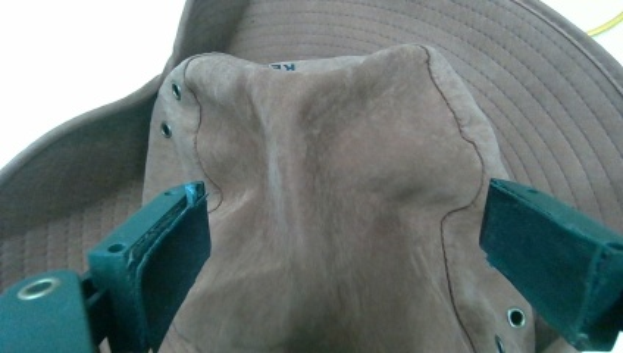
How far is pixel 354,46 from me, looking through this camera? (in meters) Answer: Pixel 354,46 sits about 0.208 m away.
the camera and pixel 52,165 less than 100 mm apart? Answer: nope
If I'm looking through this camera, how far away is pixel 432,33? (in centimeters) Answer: 20.0 cm or so.
